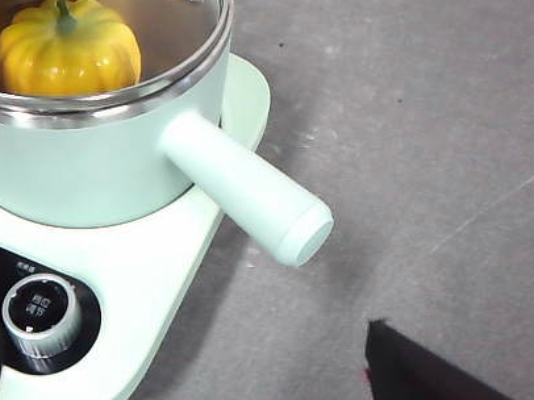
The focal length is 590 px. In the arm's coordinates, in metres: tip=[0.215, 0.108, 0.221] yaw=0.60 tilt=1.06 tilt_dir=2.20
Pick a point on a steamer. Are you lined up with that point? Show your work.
Steamer: at (80, 163)
Where the gripper would land, going straight down: below the picture
Gap right in the picture: about -0.051 m
Gap up in the picture: about 0.128 m
Picture right, in the arm's axes = (cos(yaw), sin(yaw)) = (cos(0.60), sin(0.60)) = (0.825, 0.565)
Picture up, in the arm's axes = (-sin(yaw), cos(yaw)) = (-0.565, 0.825)
Move = gap right * picture right + gap up * picture up = -0.051 * (0.825, 0.565) + 0.128 * (-0.565, 0.825) = (-0.114, 0.077) m
Target = tip + move = (0.215, 0.108) + (-0.114, 0.077) = (0.101, 0.185) m
Length of the move = sqrt((-0.114)^2 + 0.077^2) = 0.138 m
Lined up (within 0.02 m)? 0.138 >= 0.02, so no
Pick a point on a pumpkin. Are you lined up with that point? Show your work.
Pumpkin: at (70, 51)
Where the gripper would land, going straight down: below the picture
Gap right in the picture: about -0.066 m
Gap up in the picture: about 0.209 m
Picture right, in the arm's axes = (cos(yaw), sin(yaw)) = (cos(0.60), sin(0.60)) = (0.825, 0.565)
Picture up, in the arm's axes = (-sin(yaw), cos(yaw)) = (-0.565, 0.825)
Move = gap right * picture right + gap up * picture up = -0.066 * (0.825, 0.565) + 0.209 * (-0.565, 0.825) = (-0.173, 0.135) m
Target = tip + move = (0.215, 0.108) + (-0.173, 0.135) = (0.042, 0.243) m
Length of the move = sqrt((-0.173)^2 + 0.135^2) = 0.219 m
Lined up (within 0.02 m)? 0.219 >= 0.02, so no
